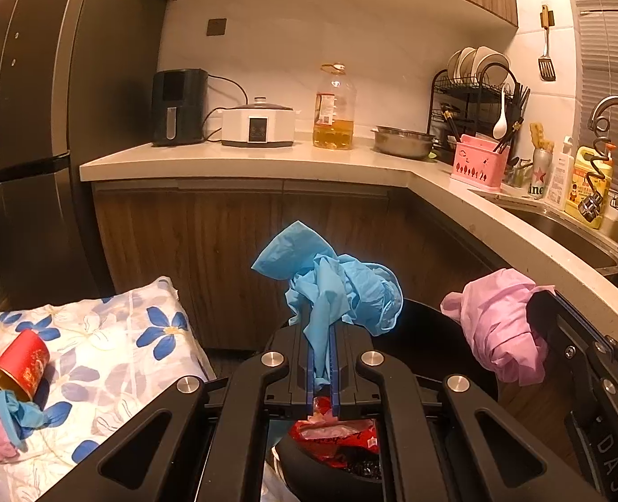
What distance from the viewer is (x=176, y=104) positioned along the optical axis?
81.9cm

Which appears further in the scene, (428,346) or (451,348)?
(428,346)

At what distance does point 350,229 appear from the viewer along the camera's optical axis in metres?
0.777

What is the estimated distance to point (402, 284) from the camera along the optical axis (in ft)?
2.545

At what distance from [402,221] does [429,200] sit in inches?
7.26

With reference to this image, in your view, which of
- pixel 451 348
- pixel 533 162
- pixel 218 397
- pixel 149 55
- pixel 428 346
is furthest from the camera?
pixel 149 55

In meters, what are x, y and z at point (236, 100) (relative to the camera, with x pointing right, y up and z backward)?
(-0.321, 0.646, -1.041)

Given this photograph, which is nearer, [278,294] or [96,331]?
[96,331]

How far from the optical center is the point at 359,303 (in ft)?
0.415

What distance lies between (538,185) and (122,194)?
4.379ft

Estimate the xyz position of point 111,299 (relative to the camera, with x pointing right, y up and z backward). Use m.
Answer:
(-0.335, -0.085, -0.374)

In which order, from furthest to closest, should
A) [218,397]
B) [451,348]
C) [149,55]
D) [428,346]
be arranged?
[149,55] > [428,346] > [451,348] > [218,397]

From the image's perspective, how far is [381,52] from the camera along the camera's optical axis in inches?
38.87

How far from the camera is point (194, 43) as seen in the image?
0.896m

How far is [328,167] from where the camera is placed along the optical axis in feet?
2.208

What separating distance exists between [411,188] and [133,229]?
81.1 cm

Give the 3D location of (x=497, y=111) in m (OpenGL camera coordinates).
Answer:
(0.790, 0.583, -0.851)

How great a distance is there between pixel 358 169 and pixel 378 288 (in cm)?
59.9

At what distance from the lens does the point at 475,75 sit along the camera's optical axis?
2.421ft

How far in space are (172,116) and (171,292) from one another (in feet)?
2.356

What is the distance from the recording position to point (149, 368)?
0.274 m

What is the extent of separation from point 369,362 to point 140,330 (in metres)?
0.366

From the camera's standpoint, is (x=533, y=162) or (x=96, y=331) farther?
(x=533, y=162)
